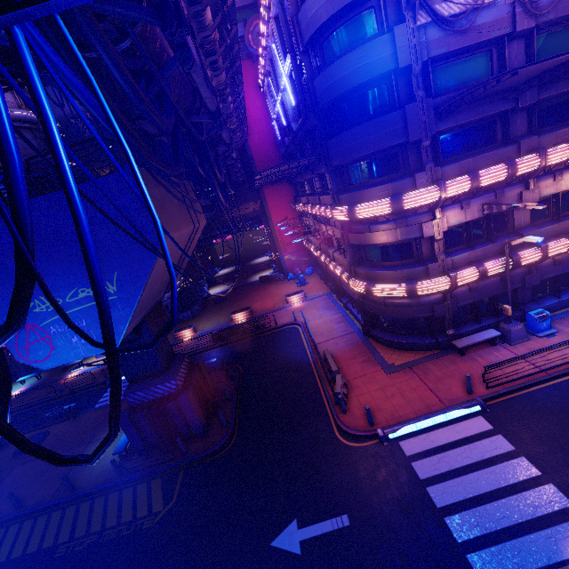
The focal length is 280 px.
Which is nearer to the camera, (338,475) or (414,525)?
(414,525)

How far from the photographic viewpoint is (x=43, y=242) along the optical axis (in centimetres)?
1019

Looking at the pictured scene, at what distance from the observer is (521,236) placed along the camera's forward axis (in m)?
15.4

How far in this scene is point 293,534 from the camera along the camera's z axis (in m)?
10.3

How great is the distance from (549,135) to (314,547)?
20.8 metres

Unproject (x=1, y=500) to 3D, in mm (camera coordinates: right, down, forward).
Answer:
(-15808, 12086, 15883)

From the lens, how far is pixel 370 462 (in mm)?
11953

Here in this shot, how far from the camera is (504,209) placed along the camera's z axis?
44.5ft

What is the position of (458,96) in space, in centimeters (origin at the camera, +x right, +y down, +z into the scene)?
(703, -761, 1151)

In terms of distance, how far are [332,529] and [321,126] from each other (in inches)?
741

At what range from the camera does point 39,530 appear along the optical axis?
13617mm

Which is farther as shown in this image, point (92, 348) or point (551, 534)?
point (92, 348)

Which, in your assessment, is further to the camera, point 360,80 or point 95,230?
point 360,80

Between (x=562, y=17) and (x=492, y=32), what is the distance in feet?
11.0

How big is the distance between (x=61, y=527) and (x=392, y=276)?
813 inches

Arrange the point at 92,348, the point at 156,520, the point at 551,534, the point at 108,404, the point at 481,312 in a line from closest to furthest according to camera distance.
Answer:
the point at 551,534
the point at 92,348
the point at 156,520
the point at 481,312
the point at 108,404

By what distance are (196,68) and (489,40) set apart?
14507 mm

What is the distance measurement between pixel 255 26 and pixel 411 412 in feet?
112

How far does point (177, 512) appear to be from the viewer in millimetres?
12406

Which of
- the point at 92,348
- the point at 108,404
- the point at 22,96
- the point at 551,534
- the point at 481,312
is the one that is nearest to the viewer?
the point at 22,96

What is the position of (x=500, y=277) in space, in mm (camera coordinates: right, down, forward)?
(12151, -374, 15969)

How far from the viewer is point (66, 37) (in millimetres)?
1507

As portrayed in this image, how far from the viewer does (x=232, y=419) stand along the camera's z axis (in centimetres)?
1656
